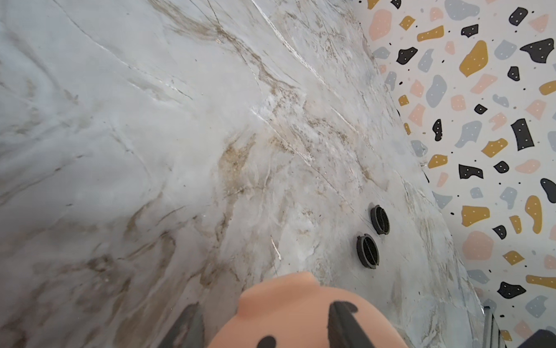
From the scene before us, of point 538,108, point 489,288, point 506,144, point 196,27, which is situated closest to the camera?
point 196,27

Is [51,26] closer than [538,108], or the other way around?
[51,26]

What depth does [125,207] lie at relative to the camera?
0.154 metres

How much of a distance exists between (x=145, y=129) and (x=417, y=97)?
2.010ft

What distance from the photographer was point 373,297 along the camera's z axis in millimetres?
307

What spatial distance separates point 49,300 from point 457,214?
69.5 centimetres

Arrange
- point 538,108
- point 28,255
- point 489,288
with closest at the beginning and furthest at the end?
point 28,255, point 538,108, point 489,288

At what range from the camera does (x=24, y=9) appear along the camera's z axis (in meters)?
0.145

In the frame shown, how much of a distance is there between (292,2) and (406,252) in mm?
371

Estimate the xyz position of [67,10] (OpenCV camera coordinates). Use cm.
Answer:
(-12.8, -9.3, 16.2)

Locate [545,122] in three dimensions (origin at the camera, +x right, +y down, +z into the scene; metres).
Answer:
(0.473, -0.087, 0.514)

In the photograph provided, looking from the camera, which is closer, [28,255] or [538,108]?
[28,255]

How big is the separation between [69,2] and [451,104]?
650mm

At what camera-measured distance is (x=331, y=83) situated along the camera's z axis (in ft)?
1.330

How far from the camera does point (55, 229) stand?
129 mm

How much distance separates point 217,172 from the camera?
207 millimetres

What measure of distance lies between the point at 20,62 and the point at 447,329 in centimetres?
53.2

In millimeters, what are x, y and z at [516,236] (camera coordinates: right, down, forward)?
(461, 111, 569)

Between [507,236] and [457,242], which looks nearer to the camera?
[507,236]

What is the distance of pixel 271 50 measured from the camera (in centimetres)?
31.6

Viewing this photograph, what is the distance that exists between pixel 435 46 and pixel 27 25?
66.7cm

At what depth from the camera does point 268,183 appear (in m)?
0.244

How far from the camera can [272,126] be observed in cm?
27.3
